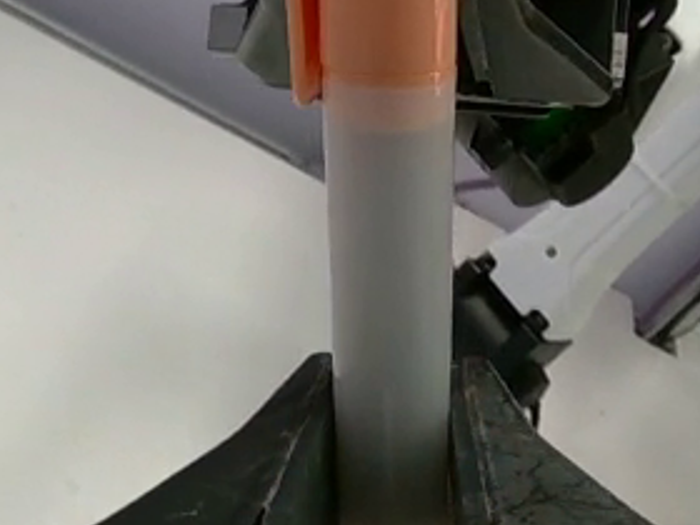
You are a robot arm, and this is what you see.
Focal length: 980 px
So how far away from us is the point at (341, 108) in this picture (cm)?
10.3 centimeters

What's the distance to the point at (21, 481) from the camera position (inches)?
19.9 inches

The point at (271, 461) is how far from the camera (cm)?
10.0 centimeters

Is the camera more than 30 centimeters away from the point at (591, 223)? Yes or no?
Yes

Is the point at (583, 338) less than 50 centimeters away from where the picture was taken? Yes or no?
No

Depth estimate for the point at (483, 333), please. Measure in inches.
21.4 inches

